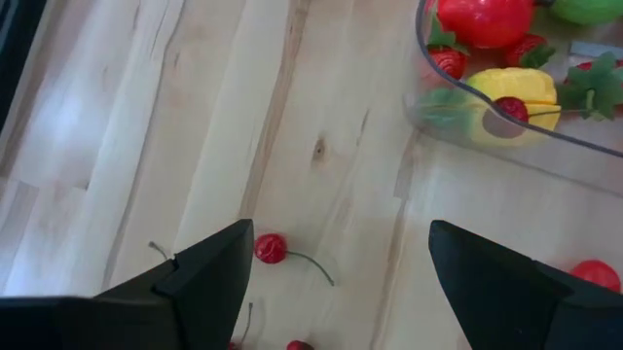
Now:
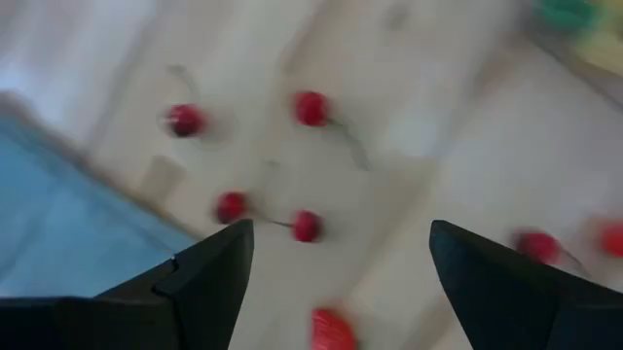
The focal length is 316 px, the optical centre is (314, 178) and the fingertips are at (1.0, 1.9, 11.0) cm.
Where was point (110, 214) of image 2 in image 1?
out of view
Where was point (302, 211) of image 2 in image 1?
[292, 342]
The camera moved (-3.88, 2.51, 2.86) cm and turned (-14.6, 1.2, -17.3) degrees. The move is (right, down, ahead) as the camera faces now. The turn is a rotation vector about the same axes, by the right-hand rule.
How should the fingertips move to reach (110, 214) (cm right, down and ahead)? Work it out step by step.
Match in image 1: out of view, so can't triangulate
Depth by eye ≈ 22.3 cm
Right of the camera = (x - centre x) · depth / focal length = (110 - 314) · 22.3 / 316 = -14.4 cm
Down from the camera = (y - centre y) · depth / focal length = (214 - 178) · 22.3 / 316 = 2.5 cm
From the fingertips = (right, down, depth) - fingertips = (-14.4, 2.5, 22.3) - (1.0, 1.9, 11.0) = (-15.4, 0.6, 11.3) cm
Between the fingers? no
